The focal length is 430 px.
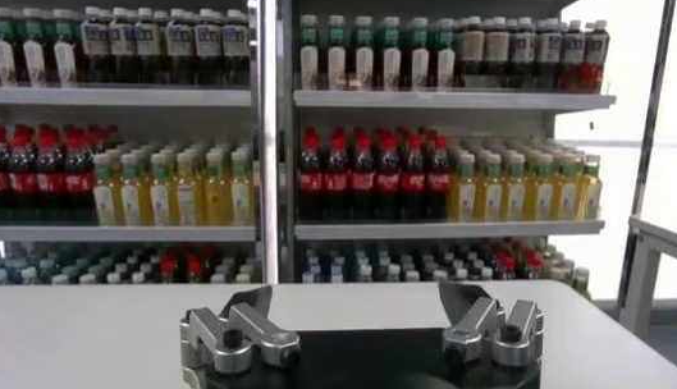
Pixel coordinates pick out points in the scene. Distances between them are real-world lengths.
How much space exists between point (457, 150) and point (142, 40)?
0.90 meters

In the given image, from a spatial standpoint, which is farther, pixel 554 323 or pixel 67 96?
pixel 67 96

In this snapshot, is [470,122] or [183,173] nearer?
[183,173]

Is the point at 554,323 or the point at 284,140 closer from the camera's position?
the point at 554,323

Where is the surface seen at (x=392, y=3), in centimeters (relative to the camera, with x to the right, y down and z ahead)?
(17.5, -62.0, 137.9)

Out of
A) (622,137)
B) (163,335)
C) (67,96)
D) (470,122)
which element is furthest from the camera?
(622,137)

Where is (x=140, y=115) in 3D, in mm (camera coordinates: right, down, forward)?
(-655, -260, 1416)

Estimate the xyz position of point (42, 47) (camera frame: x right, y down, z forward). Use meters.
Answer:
(-0.752, -0.372, 1.093)

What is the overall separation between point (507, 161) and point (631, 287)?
451mm

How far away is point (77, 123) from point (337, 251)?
959mm

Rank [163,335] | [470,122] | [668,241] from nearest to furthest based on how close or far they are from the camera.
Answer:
[163,335]
[668,241]
[470,122]

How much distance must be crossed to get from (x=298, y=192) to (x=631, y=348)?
0.85 meters

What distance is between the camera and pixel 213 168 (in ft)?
3.79

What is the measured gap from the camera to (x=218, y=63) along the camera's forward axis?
1135 mm

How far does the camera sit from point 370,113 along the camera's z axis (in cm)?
144.3

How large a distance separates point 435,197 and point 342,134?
32.7 centimetres

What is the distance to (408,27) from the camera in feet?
3.73

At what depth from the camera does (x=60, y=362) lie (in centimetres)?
44.5

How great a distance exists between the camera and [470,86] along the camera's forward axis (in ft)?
3.85

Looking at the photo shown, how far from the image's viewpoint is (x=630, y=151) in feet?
5.59

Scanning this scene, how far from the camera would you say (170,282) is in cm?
118.1

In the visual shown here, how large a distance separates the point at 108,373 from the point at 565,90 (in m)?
1.25

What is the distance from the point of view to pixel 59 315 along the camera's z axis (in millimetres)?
538
